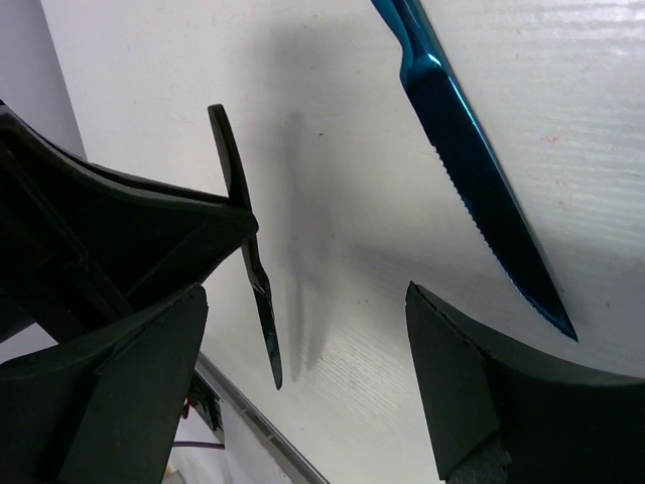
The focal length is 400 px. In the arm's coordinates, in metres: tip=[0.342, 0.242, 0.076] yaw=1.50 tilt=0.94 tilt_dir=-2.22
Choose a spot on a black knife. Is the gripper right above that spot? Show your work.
Black knife: at (253, 266)
Spot straight below the gripper: (408, 247)
Gap right in the picture ~ -0.082 m
Gap up in the picture ~ -0.031 m
Picture right, in the arm's axes = (cos(yaw), sin(yaw)) = (cos(1.50), sin(1.50)) = (0.071, 0.997)
Picture up, in the arm's axes = (-sin(yaw), cos(yaw)) = (-0.997, 0.071)
Move = gap right * picture right + gap up * picture up = -0.082 * (0.071, 0.997) + (-0.031) * (-0.997, 0.071) = (0.025, -0.084) m
New position = tip + move = (0.342, 0.242) + (0.025, -0.084) = (0.367, 0.158) m
Distance to move = sqrt(0.025**2 + (-0.084)**2) = 0.088 m
Lined up (within 0.02 m)? 0.088 >= 0.02, so no
